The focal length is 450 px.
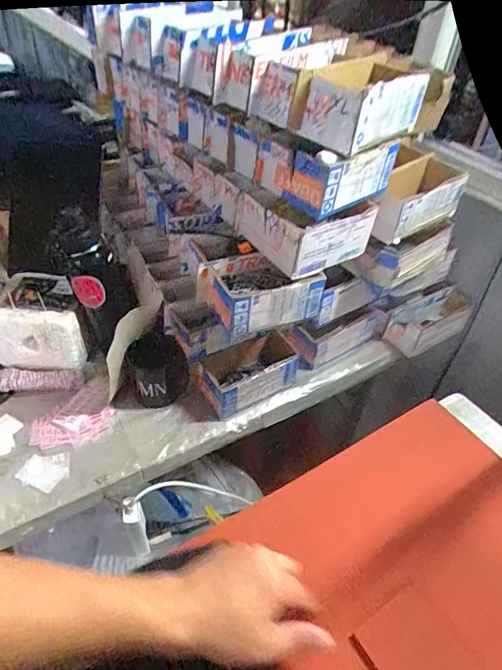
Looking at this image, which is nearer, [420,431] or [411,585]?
[411,585]

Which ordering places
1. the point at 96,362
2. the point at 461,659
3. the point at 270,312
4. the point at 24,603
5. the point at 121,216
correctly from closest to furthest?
the point at 24,603 < the point at 461,659 < the point at 270,312 < the point at 96,362 < the point at 121,216

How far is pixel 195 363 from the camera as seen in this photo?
75.3 centimetres

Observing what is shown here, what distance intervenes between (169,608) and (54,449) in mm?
427

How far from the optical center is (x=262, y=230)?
653 millimetres

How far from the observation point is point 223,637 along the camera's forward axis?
34.8cm

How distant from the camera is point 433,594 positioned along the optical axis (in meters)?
0.45

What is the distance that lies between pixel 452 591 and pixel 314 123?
0.55 meters

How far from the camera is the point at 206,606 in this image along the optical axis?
13.80 inches

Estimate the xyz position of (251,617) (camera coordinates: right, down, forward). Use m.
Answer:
(0.001, 0.222, 0.355)

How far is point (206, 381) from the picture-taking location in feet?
2.48

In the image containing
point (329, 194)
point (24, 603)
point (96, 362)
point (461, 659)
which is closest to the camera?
point (24, 603)

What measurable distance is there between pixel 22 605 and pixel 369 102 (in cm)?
58.6

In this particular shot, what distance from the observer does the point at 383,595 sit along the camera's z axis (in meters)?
0.44

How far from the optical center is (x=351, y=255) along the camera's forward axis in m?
0.69

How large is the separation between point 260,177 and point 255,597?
52.0cm

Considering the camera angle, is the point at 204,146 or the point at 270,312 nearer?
the point at 270,312

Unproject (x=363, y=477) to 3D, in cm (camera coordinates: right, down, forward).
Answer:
(13.6, 17.1, 54.3)

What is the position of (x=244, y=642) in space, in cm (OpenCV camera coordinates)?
(-0.5, 24.0, 35.1)

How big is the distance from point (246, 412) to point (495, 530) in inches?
15.44

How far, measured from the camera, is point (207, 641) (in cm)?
34.6

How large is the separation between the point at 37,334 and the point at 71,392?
0.381 ft

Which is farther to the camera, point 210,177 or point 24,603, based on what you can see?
point 210,177
